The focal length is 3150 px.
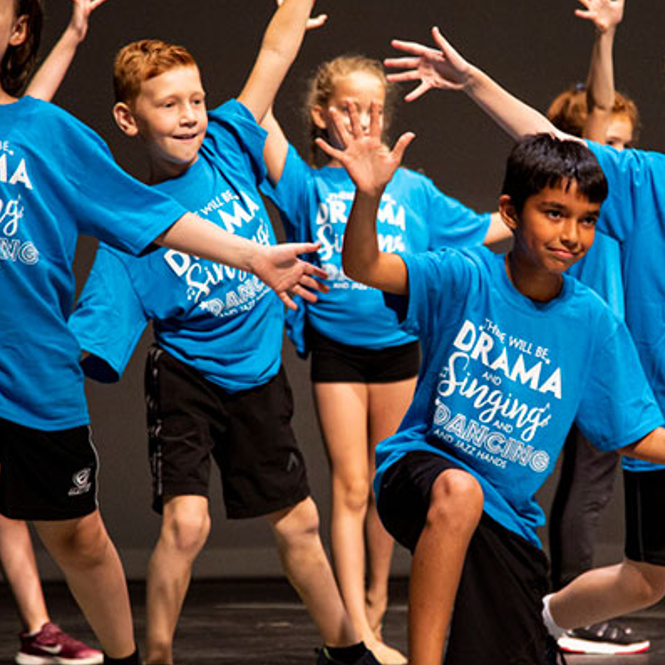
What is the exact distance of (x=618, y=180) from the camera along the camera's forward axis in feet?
20.8

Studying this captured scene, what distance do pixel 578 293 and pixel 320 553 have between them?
1205 mm

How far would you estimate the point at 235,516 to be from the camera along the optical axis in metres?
6.64

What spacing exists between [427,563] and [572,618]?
1305mm

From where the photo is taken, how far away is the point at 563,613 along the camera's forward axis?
6634 mm

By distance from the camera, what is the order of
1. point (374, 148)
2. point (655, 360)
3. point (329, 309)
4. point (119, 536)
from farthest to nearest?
point (119, 536), point (329, 309), point (655, 360), point (374, 148)

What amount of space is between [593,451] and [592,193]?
9.83 feet

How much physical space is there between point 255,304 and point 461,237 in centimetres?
174

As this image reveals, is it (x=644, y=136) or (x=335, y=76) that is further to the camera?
(x=644, y=136)

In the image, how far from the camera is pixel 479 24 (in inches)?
500

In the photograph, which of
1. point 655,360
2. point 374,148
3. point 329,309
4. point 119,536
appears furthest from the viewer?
point 119,536

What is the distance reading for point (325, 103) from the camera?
8.15 metres

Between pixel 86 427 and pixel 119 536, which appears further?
pixel 119 536

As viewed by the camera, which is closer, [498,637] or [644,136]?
[498,637]

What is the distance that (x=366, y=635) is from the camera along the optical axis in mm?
7751

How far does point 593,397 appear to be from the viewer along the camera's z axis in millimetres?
5760

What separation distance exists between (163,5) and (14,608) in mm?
2950

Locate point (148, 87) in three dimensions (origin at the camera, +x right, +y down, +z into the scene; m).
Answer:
(-0.41, -0.54, 6.93)

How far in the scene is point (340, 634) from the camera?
670 cm

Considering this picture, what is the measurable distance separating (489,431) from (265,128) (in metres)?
2.05

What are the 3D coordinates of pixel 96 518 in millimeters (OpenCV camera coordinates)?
(-413, 326, 5521)

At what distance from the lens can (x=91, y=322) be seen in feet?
21.5

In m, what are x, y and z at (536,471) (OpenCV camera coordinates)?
(0.37, 0.25, 5.70)
